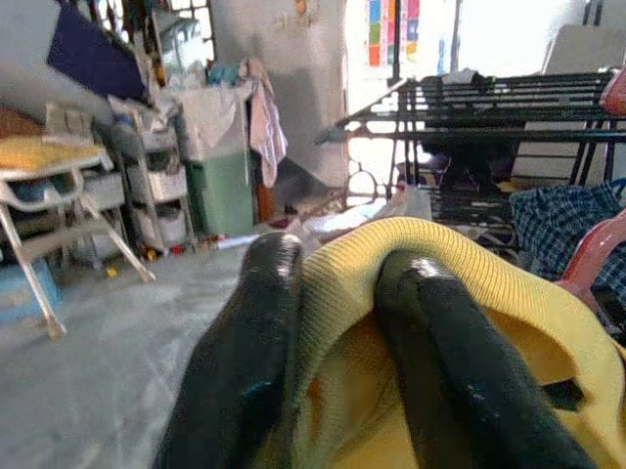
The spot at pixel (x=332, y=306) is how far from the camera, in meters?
0.080m
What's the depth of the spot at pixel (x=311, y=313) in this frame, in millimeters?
79mm
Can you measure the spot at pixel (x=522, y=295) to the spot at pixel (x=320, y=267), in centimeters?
4.9cm
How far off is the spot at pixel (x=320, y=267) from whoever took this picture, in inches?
3.3in
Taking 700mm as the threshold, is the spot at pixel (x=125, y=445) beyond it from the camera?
yes
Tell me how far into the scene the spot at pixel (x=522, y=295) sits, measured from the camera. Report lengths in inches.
3.7in
